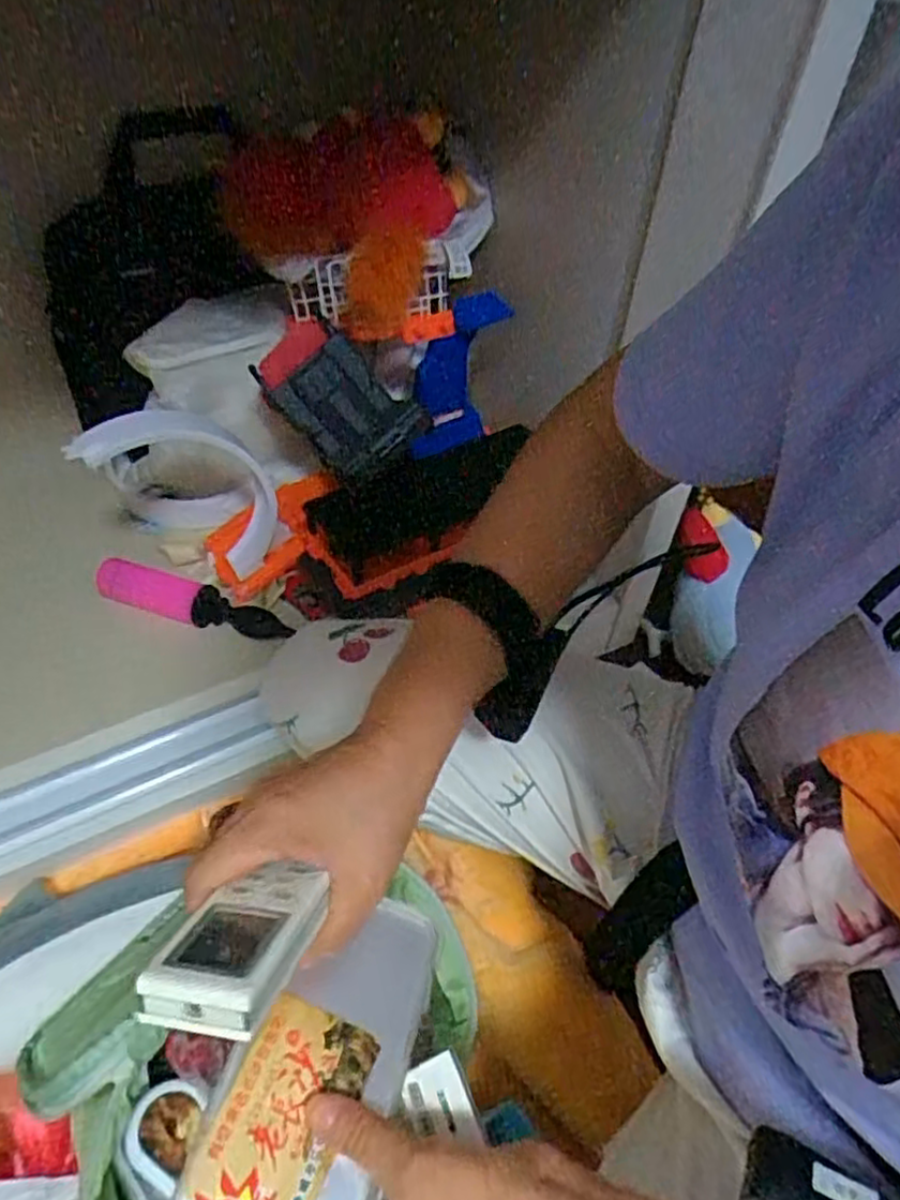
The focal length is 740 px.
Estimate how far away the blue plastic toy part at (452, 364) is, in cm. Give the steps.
Endpoints: (476, 293), (439, 454)
True size ≈ 19.3 cm
Apparent size = √((476 − 439)² + (454 − 293)²) = 165 px
Depth = focal length × true size ÷ apparent size = 740 × 19.3 ÷ 165 = 86.6 cm
